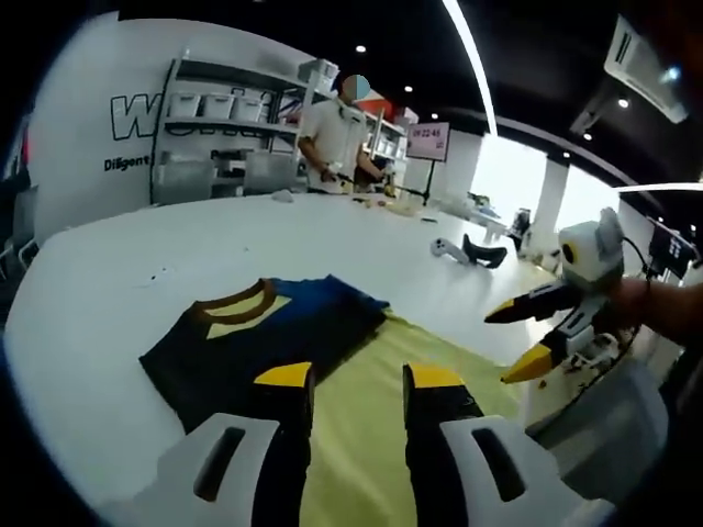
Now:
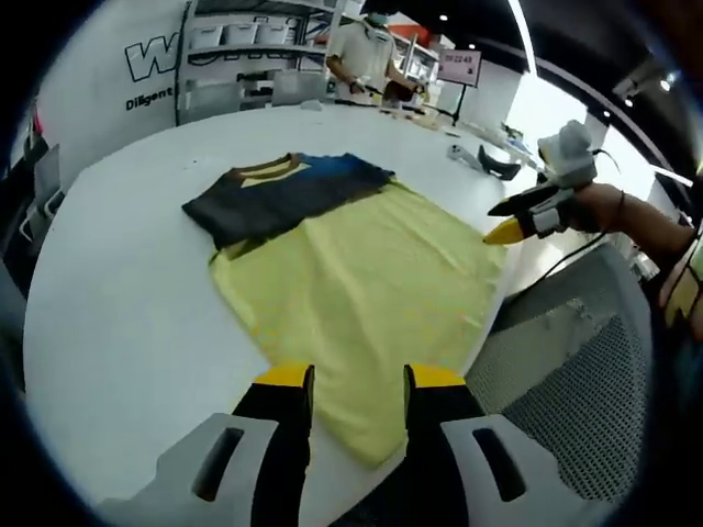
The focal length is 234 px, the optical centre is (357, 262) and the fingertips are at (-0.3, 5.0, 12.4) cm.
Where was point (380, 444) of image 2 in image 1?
out of view
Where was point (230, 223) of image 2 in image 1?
[193, 399]
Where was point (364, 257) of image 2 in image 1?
[374, 444]
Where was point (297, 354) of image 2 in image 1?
out of view
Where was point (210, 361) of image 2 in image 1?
out of view
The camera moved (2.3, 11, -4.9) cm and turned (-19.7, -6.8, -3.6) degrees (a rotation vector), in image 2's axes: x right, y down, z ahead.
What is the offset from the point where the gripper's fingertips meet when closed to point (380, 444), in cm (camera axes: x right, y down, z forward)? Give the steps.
In image 1: out of view, so can't triangulate
Depth ~ 12.9 cm
Right of the camera ~ 1.7 cm
Down from the camera ~ 12.9 cm
Offset = (right, down, depth) - fingertips = (1.7, 12.9, 12.9) - (-0.3, 5.0, 12.4) = (2.0, 7.9, 0.5) cm
Between the fingers? no
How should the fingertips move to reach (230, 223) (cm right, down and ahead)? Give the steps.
In image 1: (193, 399)
Lens distortion: too large to triangulate
Depth ~ 23.6 cm
Right of the camera ~ -14.5 cm
Down from the camera ~ -4.5 cm
Offset = (right, down, depth) - fingertips = (-14.5, -4.5, 23.6) - (-0.3, 5.0, 12.4) = (-14.2, -9.5, 11.2) cm
Between the fingers? no
